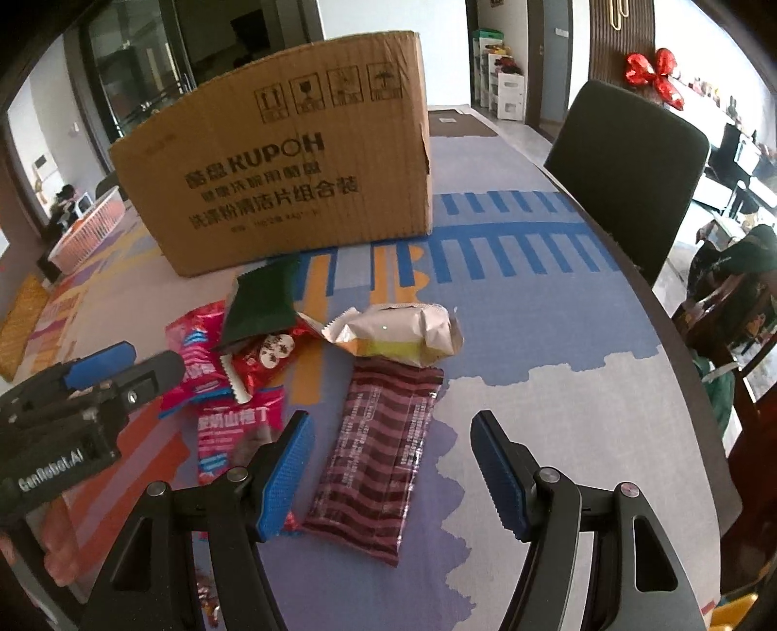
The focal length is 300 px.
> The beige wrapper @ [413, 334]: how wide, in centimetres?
About 2.6 centimetres
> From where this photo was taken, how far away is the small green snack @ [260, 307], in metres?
About 0.162 metres
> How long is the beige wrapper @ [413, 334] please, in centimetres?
About 6.2 centimetres
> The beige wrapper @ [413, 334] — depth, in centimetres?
About 13.4 centimetres
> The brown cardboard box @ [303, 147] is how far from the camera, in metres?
About 0.148 metres
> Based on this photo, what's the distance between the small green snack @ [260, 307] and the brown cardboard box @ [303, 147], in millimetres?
About 100 millimetres
